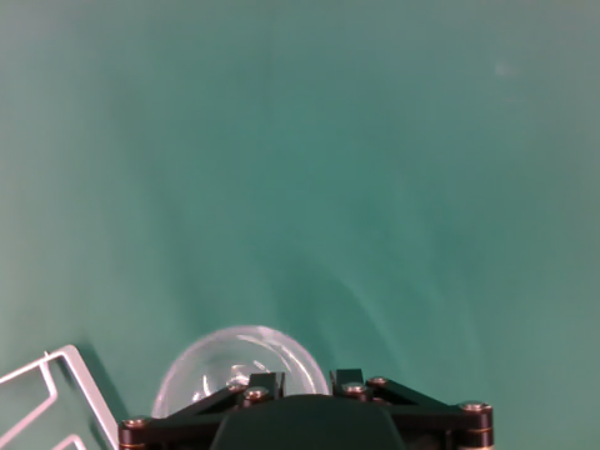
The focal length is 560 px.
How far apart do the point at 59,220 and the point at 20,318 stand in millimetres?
75

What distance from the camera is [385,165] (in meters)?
0.366

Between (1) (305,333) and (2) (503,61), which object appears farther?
(1) (305,333)

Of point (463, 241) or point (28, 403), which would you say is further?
point (28, 403)

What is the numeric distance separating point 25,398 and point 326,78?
304 millimetres

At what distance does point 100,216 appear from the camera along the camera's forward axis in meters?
0.384

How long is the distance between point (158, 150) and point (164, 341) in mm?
131

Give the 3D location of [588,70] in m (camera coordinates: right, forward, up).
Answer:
(0.178, 0.348, 0.095)

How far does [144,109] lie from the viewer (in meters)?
0.373

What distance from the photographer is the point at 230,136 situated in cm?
37.1

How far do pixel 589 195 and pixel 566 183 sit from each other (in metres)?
0.016

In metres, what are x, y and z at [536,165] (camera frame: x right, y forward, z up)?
(0.151, 0.358, 0.038)

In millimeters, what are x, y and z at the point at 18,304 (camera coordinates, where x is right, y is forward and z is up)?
(-195, 396, -55)

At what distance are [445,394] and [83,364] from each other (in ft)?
0.824

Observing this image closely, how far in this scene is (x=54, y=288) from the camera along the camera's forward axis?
0.393 m

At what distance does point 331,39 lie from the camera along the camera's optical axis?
1.175 ft

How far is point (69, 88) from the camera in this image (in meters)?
0.374

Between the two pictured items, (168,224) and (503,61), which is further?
(168,224)

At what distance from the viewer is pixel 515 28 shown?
0.349 metres

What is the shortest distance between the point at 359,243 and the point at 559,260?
0.426 feet

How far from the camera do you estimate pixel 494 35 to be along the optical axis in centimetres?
35.0
